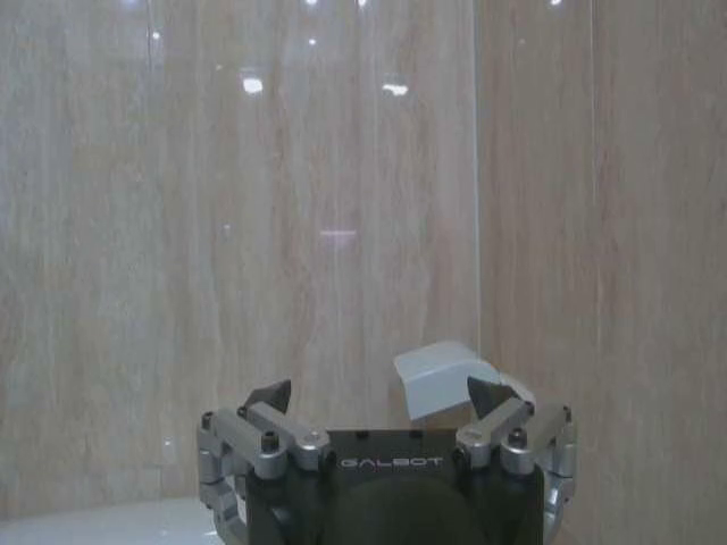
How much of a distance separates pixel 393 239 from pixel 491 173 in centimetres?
16.4

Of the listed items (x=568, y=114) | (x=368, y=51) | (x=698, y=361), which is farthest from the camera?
(x=368, y=51)

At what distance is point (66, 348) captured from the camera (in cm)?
49.2

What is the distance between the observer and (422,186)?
0.570 m

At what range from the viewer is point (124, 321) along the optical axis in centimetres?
50.0

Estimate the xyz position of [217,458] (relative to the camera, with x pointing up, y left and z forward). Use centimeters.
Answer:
(-5.9, 6.7, 15.9)

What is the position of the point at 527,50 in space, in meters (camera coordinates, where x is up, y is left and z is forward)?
(0.213, -0.196, 0.457)

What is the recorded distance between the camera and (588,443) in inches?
14.09

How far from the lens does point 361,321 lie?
0.544m

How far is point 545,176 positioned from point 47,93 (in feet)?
2.123

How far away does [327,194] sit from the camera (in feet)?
1.769

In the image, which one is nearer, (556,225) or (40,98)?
(556,225)

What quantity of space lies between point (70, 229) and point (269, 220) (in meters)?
0.266

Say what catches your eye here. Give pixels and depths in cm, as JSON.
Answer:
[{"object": "wall box", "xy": [449, 377], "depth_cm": 42.4}]

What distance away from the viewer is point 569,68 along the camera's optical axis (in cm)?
38.0

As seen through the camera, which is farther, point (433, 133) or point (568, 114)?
point (433, 133)

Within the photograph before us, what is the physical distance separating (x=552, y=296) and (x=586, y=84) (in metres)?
0.166

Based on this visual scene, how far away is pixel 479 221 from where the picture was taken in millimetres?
584
